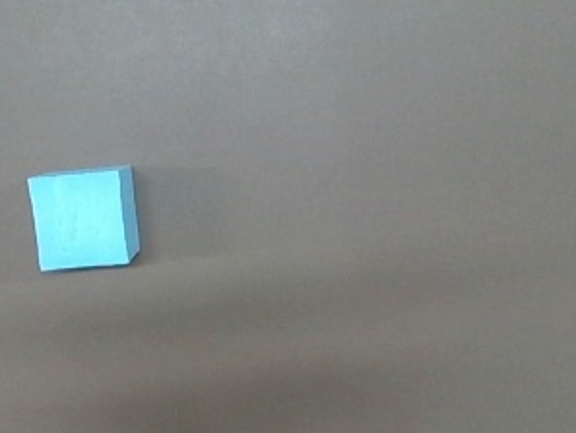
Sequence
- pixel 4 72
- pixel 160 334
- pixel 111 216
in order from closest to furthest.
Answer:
pixel 111 216 → pixel 4 72 → pixel 160 334

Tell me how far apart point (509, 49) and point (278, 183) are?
180 mm

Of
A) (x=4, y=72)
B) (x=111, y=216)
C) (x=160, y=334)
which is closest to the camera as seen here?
(x=111, y=216)

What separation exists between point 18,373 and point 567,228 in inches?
16.36

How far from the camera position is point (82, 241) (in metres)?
0.483

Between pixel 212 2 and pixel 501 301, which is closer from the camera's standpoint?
pixel 212 2

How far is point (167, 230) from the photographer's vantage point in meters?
0.537

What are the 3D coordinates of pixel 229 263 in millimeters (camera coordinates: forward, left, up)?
(544, 43, -34)

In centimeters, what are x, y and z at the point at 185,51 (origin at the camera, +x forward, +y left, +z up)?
(52.1, 7.1, 11.2)

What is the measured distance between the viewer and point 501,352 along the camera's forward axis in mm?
569

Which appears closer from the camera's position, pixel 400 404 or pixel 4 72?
pixel 4 72

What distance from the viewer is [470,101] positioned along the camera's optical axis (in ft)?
1.775

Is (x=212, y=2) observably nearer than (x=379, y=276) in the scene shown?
Yes

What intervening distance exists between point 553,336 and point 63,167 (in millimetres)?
378

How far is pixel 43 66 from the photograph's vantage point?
51.4 cm

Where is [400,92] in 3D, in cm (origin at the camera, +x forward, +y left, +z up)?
(53.6, -7.6, 8.4)

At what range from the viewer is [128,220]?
0.503 metres

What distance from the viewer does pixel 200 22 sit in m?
0.519

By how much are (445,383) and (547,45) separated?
248mm

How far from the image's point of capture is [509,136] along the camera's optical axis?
21.52 inches

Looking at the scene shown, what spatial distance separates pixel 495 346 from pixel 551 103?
0.177 m

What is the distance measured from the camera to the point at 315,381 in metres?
0.561

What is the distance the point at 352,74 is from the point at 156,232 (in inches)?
6.88
